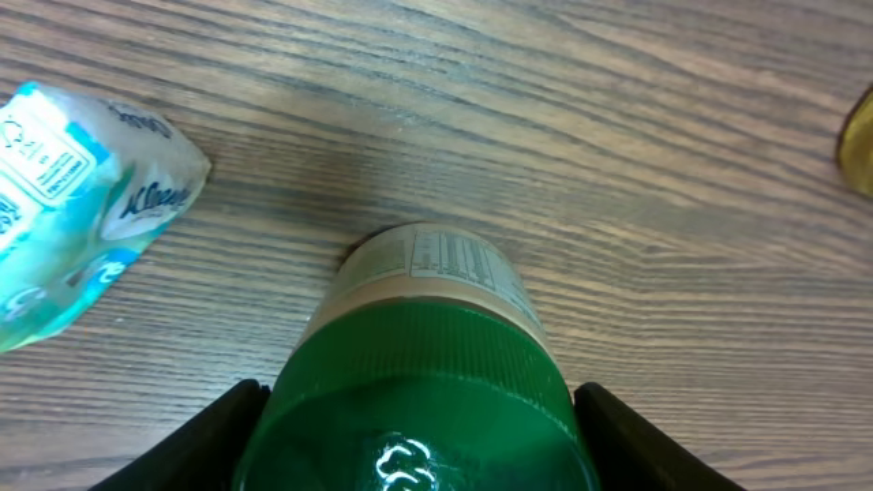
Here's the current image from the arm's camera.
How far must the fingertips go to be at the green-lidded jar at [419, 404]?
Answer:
0.025 m.
